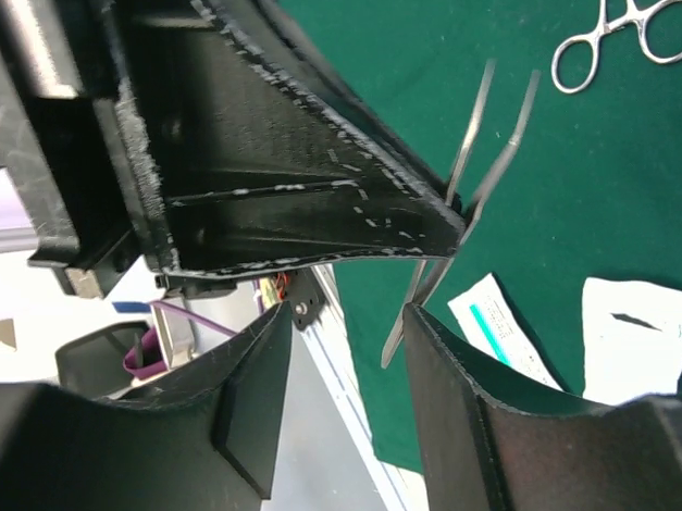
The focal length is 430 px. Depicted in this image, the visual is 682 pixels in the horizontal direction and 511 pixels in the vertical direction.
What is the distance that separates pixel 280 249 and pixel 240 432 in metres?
0.054

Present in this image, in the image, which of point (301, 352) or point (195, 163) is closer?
point (195, 163)

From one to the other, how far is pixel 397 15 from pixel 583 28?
0.143 m

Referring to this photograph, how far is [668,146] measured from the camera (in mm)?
193

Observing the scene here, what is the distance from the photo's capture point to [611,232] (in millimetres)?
217

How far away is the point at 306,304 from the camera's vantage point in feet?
1.557

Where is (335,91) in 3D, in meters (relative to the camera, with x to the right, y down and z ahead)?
(-0.001, -0.041, 0.107)

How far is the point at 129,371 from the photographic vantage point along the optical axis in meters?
1.915

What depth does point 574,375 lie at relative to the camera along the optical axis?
0.796 feet

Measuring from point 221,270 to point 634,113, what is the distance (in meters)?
0.208

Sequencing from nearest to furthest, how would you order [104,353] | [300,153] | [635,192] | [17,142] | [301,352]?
[17,142], [300,153], [635,192], [301,352], [104,353]

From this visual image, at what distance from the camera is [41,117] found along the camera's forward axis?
83mm

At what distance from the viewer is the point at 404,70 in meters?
0.318

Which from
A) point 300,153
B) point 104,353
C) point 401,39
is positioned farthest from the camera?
point 104,353

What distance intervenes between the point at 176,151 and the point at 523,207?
21.4 centimetres

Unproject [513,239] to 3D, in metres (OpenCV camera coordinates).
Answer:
(0.108, -0.010, 0.264)

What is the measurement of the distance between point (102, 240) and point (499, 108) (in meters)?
0.237

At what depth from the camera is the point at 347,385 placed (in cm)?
44.3

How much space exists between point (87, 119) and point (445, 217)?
8.9 centimetres

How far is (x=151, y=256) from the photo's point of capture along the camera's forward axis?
111mm

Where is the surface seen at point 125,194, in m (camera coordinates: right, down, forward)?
(-0.050, -0.014, 0.101)

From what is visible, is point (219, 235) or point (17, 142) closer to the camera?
point (17, 142)

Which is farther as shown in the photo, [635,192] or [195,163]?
[635,192]
